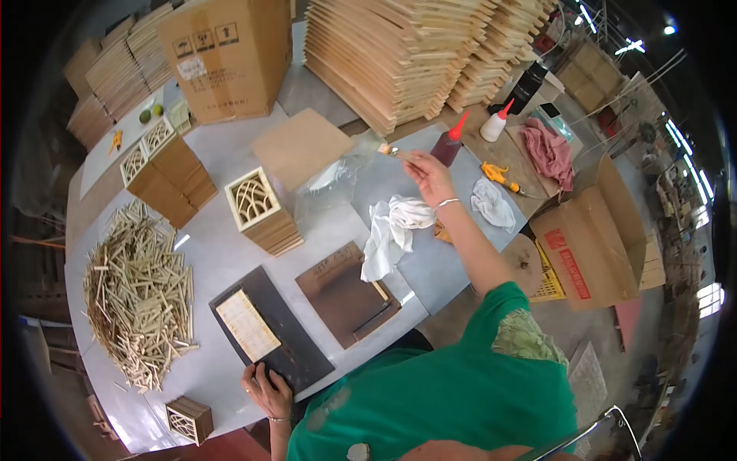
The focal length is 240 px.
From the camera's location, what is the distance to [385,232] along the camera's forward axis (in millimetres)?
506

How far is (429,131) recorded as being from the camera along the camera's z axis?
25.16 inches

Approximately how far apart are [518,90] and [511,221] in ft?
1.919

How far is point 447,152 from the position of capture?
536 millimetres

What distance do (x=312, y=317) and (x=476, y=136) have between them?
2.355 feet

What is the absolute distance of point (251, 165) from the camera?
49.4cm

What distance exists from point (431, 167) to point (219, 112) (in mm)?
595

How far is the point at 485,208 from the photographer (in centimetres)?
55.1

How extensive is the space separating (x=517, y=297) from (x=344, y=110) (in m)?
0.629

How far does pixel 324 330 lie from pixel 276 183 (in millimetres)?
312

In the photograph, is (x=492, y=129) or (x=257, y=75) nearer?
(x=257, y=75)

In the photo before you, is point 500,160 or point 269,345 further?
point 500,160

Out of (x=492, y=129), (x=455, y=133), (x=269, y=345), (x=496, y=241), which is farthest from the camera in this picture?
(x=492, y=129)

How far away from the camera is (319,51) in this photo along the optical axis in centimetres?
54.8

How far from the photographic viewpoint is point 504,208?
1.823ft

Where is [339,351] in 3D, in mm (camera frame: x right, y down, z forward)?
(-60, 240, 419)

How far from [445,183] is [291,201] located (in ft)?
1.001

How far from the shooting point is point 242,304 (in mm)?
422

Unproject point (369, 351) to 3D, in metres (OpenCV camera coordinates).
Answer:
(0.000, 0.243, 0.423)

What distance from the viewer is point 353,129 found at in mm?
643

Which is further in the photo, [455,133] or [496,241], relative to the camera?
[496,241]

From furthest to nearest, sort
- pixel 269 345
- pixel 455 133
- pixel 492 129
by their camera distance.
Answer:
pixel 492 129, pixel 455 133, pixel 269 345

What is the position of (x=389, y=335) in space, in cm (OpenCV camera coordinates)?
(4.0, 21.4, 44.4)
